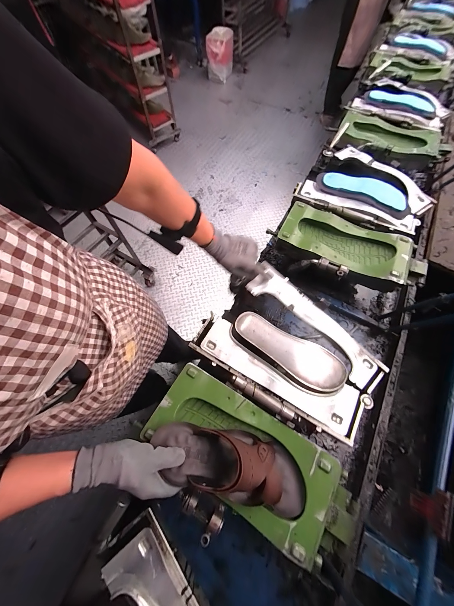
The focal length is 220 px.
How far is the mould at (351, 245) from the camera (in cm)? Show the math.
Endpoints: (280, 226), (426, 273)
True size ≈ 44.8 cm
Size in pixels = √((426 − 280)² + (273 − 226)²) = 153 px
Distance from the camera = focal length × true size ÷ size in pixels = 220 × 44.8 ÷ 153 = 64.4 cm
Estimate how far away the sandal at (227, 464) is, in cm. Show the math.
Endpoints: (149, 441), (304, 487)
True size ≈ 28.0 cm
Size in pixels = √((304 − 149)² + (487 − 441)²) = 162 px
Distance from the camera = focal length × true size ÷ size in pixels = 220 × 28.0 ÷ 162 = 38.0 cm
